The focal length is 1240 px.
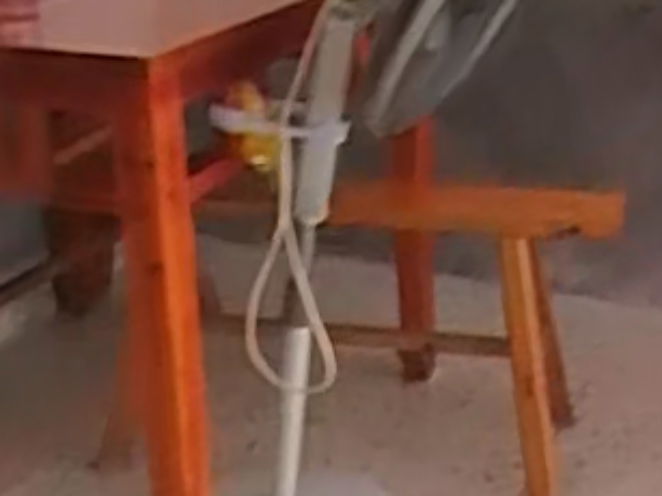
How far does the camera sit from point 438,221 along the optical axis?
2114 mm

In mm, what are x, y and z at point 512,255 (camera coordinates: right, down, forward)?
(311, 12, 2105)

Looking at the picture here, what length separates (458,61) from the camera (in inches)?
65.00

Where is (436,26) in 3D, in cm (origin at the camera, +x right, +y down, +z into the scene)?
(13.7, -28.6, 158.1)

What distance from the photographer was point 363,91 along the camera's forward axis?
5.613 ft

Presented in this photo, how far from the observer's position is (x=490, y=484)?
228.3 cm

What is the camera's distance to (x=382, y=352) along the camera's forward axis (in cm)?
232.2

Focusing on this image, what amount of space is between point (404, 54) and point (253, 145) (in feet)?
0.888

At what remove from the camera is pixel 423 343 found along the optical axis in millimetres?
2287

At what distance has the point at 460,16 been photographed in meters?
1.624

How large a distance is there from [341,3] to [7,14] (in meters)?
0.530

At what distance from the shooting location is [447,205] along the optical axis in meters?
2.058

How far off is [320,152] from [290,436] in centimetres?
49.5

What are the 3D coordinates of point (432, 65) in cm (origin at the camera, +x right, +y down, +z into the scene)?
(13.9, -24.8, 167.0)

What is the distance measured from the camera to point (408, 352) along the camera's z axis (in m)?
2.265
